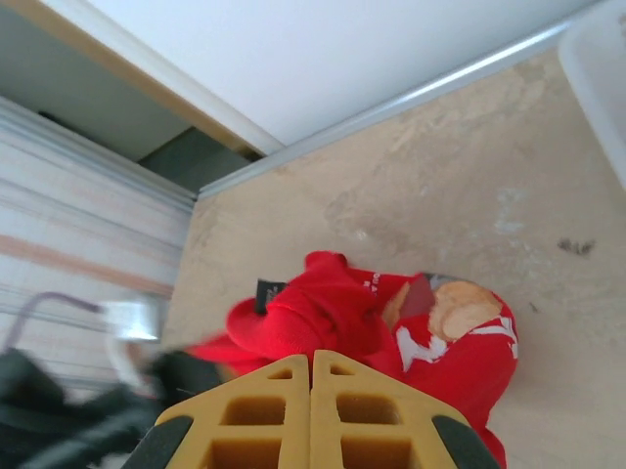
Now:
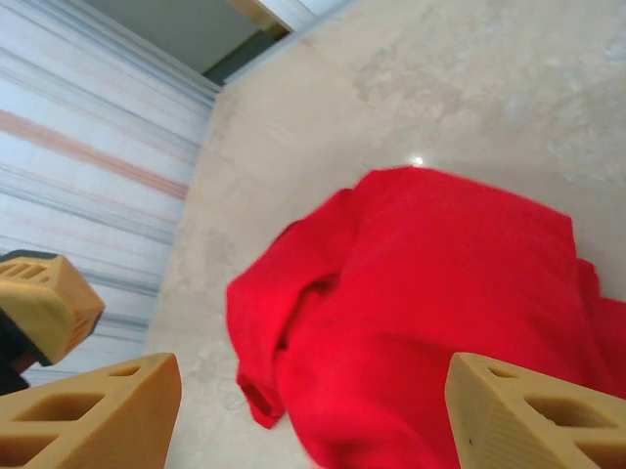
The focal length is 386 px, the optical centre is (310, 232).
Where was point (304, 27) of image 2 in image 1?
[274, 154]
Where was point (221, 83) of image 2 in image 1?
[197, 192]
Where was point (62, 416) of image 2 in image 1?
on the gripper
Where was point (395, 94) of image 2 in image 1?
[359, 230]
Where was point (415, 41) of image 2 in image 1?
[369, 190]
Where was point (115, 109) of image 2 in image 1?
[104, 223]
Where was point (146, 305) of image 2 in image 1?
hidden
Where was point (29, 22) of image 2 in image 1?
[32, 156]
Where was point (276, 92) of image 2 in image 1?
[255, 210]
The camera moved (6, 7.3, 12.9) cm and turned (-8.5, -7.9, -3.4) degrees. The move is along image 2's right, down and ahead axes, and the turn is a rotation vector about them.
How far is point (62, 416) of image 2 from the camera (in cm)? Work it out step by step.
Same point in image 1: it moves with the camera, so can't triangulate
Estimated depth ≈ 7.3 cm
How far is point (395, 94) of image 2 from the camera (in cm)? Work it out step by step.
Same point in image 1: (359, 230)
Lens distortion: small
With the camera's turn undone = (359, 230) rotated by (8.5, 7.9, 3.4) degrees = (417, 176)
Shift in y = 176 − 94 = 82 px
Pixels from centre = 176 − 232 = -56 px
Depth = (focal length × move down − pixels from centre × move ahead) ÷ shift = (386 × 7.3 − (-56) × 12.9) ÷ 82 = (2817.8 − (-722.4)) ÷ 82 = 3540.2 ÷ 82 = 43.2 cm
